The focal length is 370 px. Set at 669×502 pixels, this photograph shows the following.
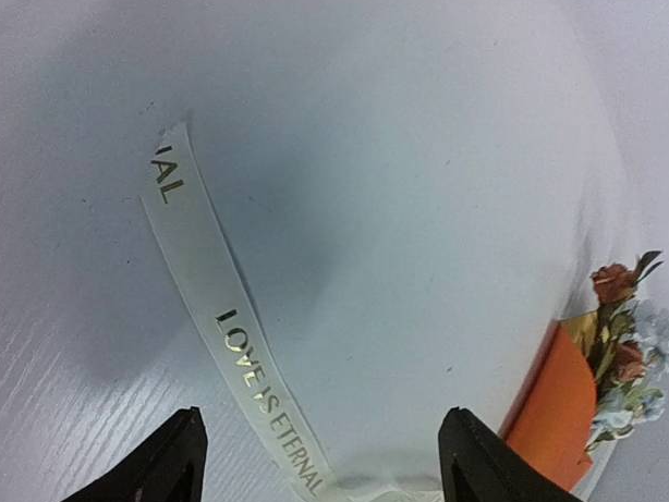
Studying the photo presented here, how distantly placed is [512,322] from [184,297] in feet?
0.732

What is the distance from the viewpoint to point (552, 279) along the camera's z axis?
278 millimetres

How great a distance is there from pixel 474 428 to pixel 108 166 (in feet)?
0.458

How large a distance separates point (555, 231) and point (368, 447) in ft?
0.736

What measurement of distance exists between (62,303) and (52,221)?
0.029 meters

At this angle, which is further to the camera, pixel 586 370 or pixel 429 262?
pixel 586 370

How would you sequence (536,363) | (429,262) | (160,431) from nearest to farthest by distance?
(160,431), (429,262), (536,363)

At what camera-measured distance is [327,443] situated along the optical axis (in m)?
0.172

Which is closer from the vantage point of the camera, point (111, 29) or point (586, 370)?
point (111, 29)

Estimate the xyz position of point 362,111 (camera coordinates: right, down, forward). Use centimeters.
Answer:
(1.3, -6.5, 16.5)

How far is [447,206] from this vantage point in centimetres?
19.8

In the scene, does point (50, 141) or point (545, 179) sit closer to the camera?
point (50, 141)

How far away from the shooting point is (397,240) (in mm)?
182

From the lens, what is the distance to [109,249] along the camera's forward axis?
115 millimetres

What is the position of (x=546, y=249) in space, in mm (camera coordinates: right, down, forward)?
(171, 0, 267)

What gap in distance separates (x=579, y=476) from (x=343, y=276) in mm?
428

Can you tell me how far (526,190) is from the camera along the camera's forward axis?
24.3 cm

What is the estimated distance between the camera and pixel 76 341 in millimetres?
111

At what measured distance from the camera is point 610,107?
0.356 meters

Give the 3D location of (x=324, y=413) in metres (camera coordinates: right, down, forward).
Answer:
(-0.005, 0.079, 0.169)

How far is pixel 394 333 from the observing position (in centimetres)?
18.7

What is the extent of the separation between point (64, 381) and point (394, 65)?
206 millimetres

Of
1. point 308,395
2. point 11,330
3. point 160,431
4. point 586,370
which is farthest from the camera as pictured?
point 586,370
